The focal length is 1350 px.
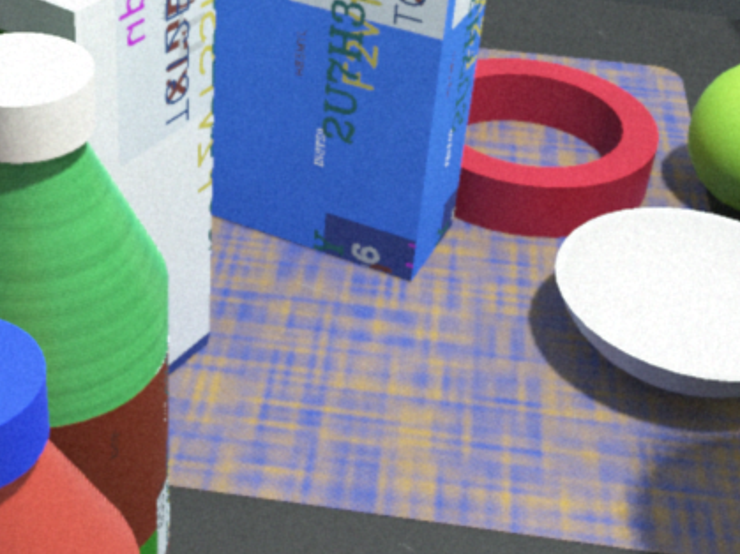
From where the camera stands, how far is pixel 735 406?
47.0 centimetres

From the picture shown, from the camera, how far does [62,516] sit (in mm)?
225

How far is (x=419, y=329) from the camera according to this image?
19.21 inches

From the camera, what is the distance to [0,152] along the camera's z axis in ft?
0.850

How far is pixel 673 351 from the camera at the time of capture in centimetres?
48.4

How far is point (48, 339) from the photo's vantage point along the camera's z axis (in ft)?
0.896

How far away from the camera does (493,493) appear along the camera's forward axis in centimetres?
42.7

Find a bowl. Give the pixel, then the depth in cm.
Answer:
(694,300), 50.9 cm
